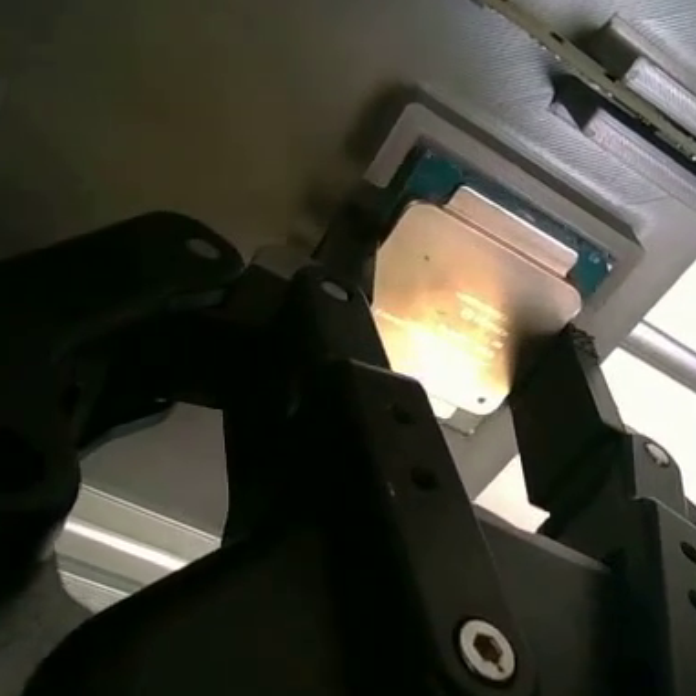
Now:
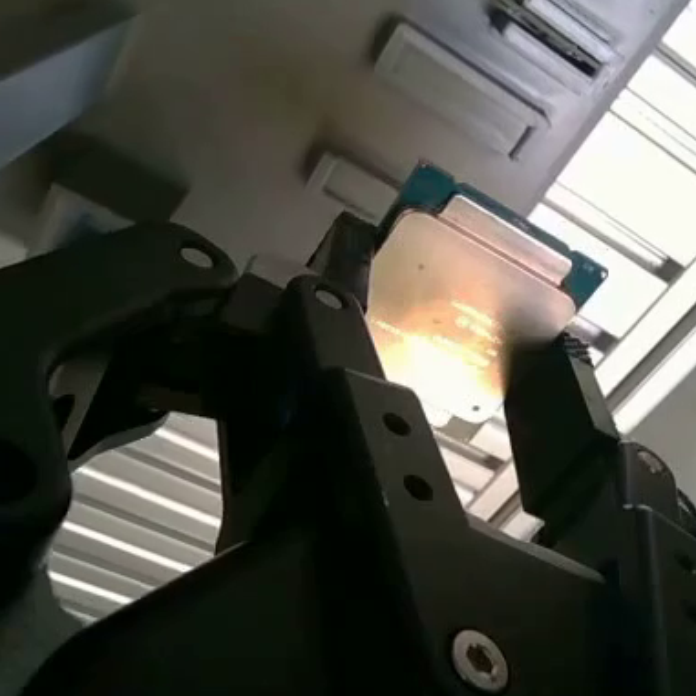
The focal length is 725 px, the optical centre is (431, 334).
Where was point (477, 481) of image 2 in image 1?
hidden
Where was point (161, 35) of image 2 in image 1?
[27, 116]
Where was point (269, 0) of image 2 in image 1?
[197, 62]
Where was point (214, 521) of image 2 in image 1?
out of view
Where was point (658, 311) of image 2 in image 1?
out of view
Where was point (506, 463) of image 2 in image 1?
hidden
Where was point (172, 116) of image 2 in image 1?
[57, 233]
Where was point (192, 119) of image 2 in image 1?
hidden
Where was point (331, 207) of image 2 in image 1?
hidden
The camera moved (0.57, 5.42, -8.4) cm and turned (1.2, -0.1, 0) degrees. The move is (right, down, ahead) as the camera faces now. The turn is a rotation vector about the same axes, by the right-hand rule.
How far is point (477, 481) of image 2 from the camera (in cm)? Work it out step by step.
Same point in image 1: hidden, so can't triangulate
Depth ≈ 34.4 cm
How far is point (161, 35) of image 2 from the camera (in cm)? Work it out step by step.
Same point in image 1: (27, 116)
Lens distortion: small
With the camera's turn undone = (27, 116) rotated by (-1.2, 0.1, 0) degrees = (31, 133)
Disparity in x = 31 - 161 = -130 px
Pixels from centre = 31 - 431 = -400 px
Depth = (focal length * move right - pixels from centre * move ahead) / disparity = (725 * 0.57 - (-400) * (-8.4)) / (-130) = (413.25 - 3360) / (-130) = -2946.75 / (-130) = 22.7 cm
